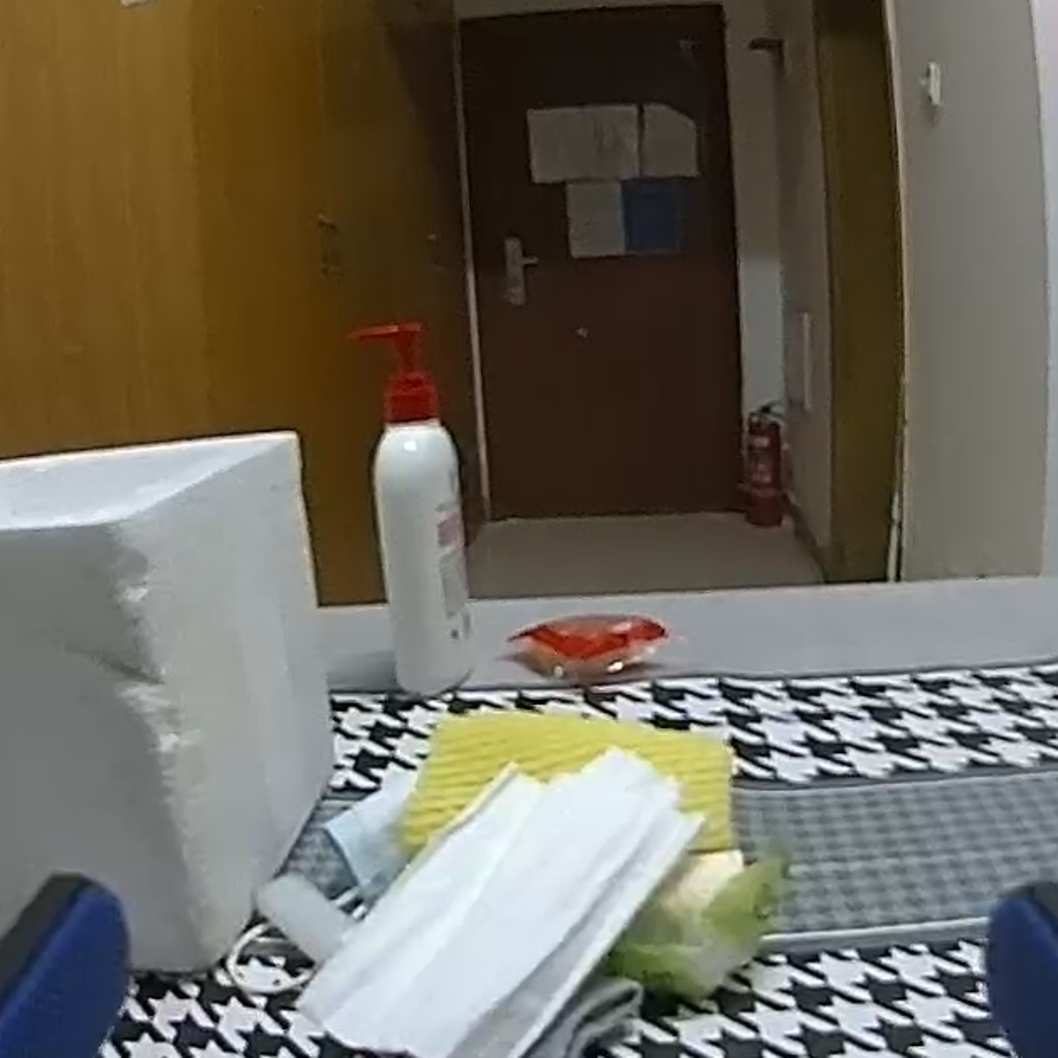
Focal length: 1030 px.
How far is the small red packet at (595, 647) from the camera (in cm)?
59.7
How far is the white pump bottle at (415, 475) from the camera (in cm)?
55.4
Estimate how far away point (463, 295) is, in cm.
384.5
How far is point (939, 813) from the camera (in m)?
0.40
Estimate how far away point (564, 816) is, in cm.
31.7
